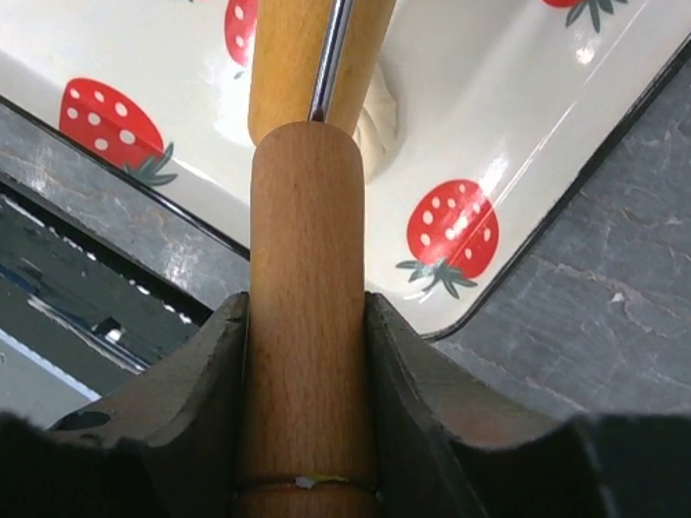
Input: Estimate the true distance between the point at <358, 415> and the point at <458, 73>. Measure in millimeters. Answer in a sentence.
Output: The Euclidean distance from the point at <358, 415> to the point at <458, 73> measures 195 mm.
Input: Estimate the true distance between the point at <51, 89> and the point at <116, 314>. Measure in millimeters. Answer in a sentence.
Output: The Euclidean distance from the point at <51, 89> to the point at <116, 314> measures 153 mm.
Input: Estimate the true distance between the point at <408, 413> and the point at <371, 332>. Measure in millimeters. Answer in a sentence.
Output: The Euclidean distance from the point at <408, 413> to the point at <371, 332> measures 40 mm.
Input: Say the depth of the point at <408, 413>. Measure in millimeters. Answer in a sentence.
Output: The point at <408, 413> appears at a camera distance of 80 mm.
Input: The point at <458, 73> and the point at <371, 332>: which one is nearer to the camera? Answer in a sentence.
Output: Looking at the point at <458, 73> and the point at <371, 332>, the camera sits closer to the point at <371, 332>.
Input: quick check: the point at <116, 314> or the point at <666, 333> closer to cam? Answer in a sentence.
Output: Between the point at <116, 314> and the point at <666, 333>, the one closer to the camera is the point at <666, 333>.
